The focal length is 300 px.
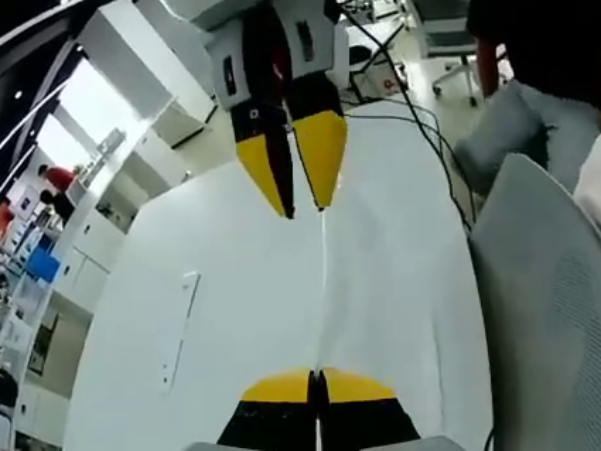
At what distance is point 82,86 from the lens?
3.821 meters

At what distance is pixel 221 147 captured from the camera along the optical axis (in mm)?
3195

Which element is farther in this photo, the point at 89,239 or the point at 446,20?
the point at 89,239

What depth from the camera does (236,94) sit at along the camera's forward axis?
0.160m

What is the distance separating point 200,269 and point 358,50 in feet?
2.170

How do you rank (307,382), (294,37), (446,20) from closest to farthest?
(307,382)
(294,37)
(446,20)

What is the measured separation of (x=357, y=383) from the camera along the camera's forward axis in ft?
0.299

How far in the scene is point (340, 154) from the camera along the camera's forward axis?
146 millimetres

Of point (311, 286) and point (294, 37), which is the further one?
point (311, 286)

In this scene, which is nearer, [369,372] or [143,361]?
[369,372]

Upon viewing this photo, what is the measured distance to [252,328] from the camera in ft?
1.670

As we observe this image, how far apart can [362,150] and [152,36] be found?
4453 millimetres

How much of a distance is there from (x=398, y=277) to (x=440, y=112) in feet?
5.663

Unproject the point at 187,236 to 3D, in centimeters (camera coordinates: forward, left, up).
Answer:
(82.3, 32.8, -3.2)

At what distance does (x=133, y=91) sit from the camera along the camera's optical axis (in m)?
3.573

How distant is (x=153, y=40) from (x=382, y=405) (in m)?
4.856

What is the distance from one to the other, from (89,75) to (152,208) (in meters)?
4.678

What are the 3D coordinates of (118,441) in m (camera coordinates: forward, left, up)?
(0.481, 0.454, -0.524)

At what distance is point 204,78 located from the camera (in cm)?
450.7

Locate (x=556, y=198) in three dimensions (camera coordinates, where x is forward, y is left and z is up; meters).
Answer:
(0.222, -0.261, 0.029)

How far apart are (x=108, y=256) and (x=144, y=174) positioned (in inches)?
42.00

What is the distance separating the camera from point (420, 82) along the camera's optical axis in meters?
2.051

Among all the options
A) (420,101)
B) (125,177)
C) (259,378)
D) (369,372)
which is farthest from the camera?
(125,177)
